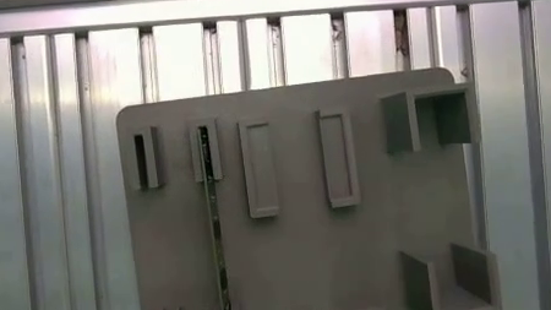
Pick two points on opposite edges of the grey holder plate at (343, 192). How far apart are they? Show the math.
Actual size ≈ 20.5 cm
Edge pixels: (138, 280), (471, 236)
Apparent size = √((471 − 138)² + (280 − 236)²) = 336 px
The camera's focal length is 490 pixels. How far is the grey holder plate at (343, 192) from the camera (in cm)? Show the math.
Distance = focal length × actual size / apparent size = 490 × 20.5 / 336 = 29.9 cm
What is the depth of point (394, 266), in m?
0.294
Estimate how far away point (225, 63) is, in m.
0.301
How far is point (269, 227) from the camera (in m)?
0.294
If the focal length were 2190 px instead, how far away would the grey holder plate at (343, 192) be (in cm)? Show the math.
Distance = focal length × actual size / apparent size = 2190 × 20.5 / 336 = 133.6 cm
